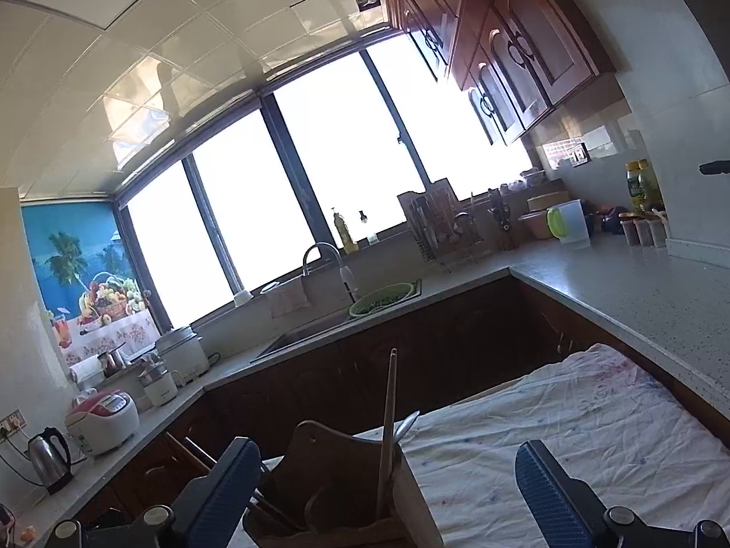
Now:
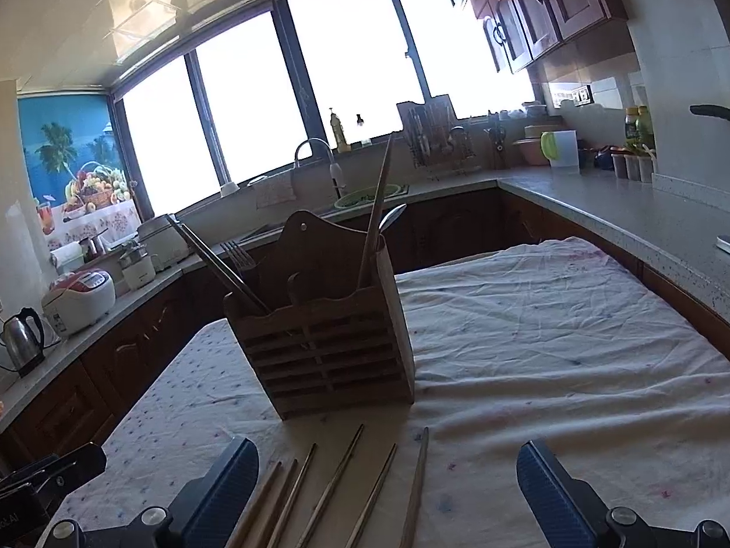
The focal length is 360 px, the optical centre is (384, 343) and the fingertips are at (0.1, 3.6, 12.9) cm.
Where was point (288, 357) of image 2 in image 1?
out of view
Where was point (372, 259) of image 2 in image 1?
[388, 491]
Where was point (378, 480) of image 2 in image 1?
out of view
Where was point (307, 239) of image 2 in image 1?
[318, 451]
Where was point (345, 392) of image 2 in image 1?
out of view
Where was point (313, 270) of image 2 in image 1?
[330, 488]
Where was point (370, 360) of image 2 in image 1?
out of view
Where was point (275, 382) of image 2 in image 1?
out of view
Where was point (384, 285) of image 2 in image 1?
[402, 513]
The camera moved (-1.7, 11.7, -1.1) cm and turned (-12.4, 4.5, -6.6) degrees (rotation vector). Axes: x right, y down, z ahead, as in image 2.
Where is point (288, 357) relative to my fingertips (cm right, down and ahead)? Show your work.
Same point in image 1: out of view, so can't triangulate
Depth ≈ 31.4 cm
Right of the camera ≈ -8.6 cm
Down from the camera ≈ 1.2 cm
From the fingertips = (right, down, depth) − fingertips = (-8.6, 1.2, 31.4) − (0.1, 3.6, 12.9) = (-8.7, -2.4, 18.5) cm
Would closing now pinch that exact spot? no
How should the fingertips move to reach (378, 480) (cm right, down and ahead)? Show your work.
Same point in image 1: out of view, so can't triangulate
Depth ≈ 25.3 cm
Right of the camera ≈ -0.5 cm
Down from the camera ≈ 10.2 cm
From the fingertips = (right, down, depth) − fingertips = (-0.5, 10.2, 25.3) − (0.1, 3.6, 12.9) = (-0.6, 6.6, 12.4) cm
Would closing now pinch that exact spot? no
